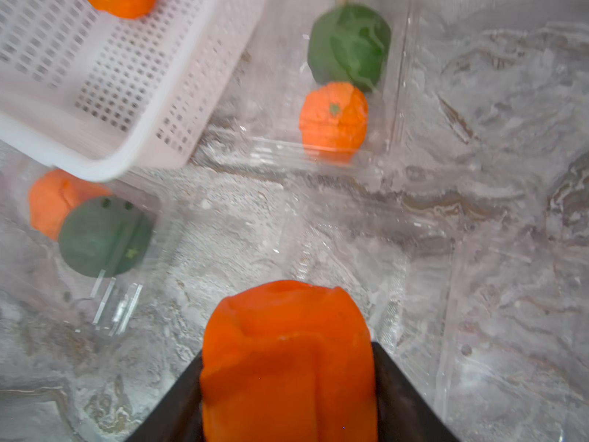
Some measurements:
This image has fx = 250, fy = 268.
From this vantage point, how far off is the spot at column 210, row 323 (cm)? About 9 centimeters
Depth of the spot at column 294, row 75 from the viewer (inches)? About 11 inches
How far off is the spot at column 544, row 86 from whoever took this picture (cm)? About 24 centimeters
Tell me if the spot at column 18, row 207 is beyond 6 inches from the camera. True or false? True
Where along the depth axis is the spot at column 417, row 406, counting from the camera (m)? About 0.07 meters
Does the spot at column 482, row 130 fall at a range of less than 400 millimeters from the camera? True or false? True
